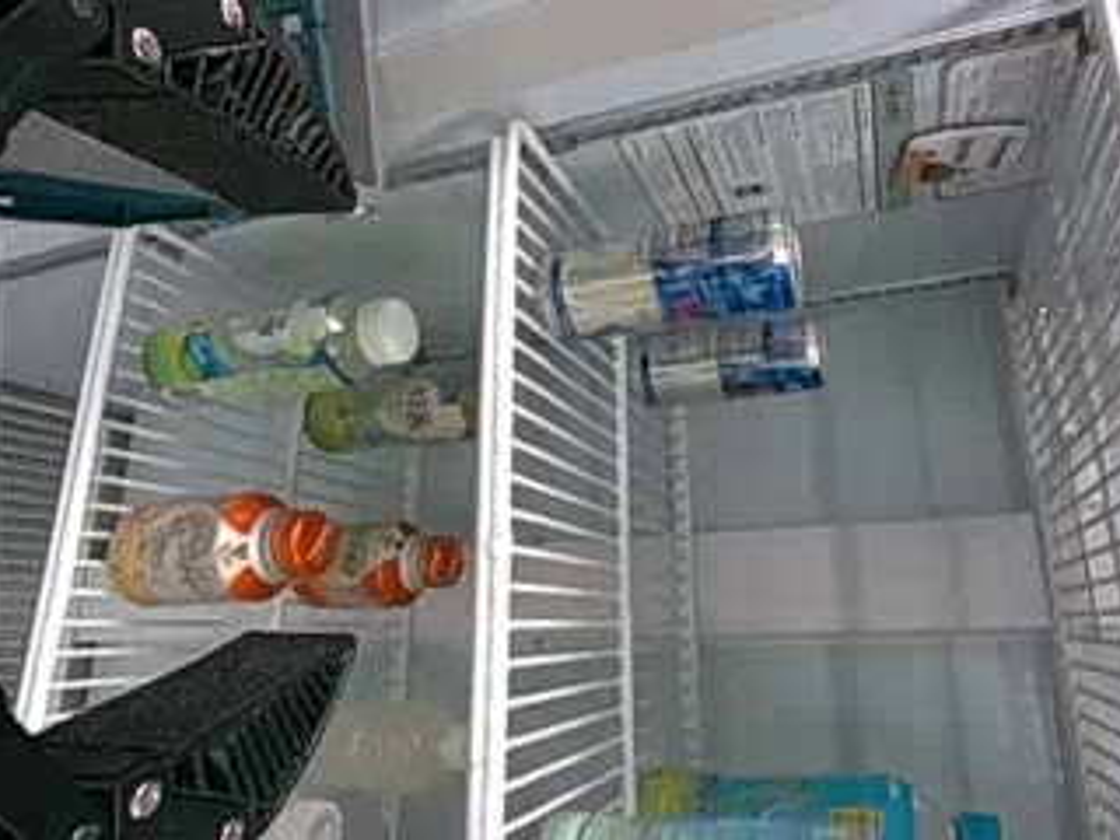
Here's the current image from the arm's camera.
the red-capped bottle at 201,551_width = 2.3 in
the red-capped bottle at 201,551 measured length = 5.3 in
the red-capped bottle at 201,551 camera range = 16.8 in
